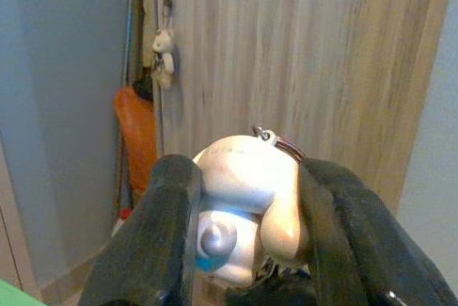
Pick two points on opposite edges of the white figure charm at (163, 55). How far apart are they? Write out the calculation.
Real size: about 11.8 cm
Edge pixels: (163, 29), (163, 88)
Size in the image = 88 - 29 = 59 px
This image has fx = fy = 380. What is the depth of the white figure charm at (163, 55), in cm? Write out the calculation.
Distance from the camera = focal length * real size / size in the image = 380 * 11.8 / 59 = 76.0 cm
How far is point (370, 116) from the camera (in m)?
0.608
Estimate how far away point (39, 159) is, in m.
1.011
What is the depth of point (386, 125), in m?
0.599
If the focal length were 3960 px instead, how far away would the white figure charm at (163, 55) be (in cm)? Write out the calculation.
Distance from the camera = focal length * real size / size in the image = 3960 * 11.8 / 59 = 792.0 cm
